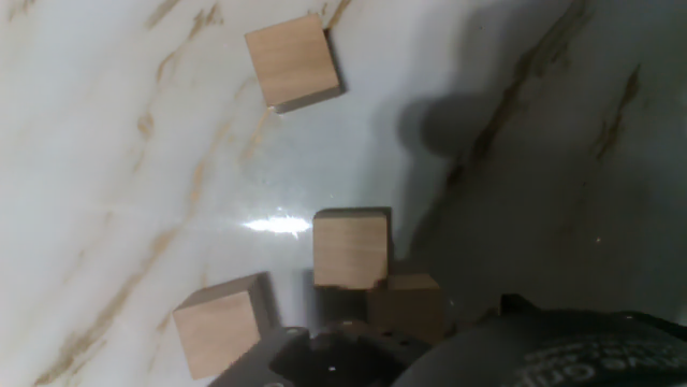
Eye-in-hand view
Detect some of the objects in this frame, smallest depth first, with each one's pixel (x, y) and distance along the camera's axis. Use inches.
wooden cube: [294, 68]; 7.4 in
wooden cube: [217, 325]; 7.6 in
wooden cube: [351, 249]; 7.7 in

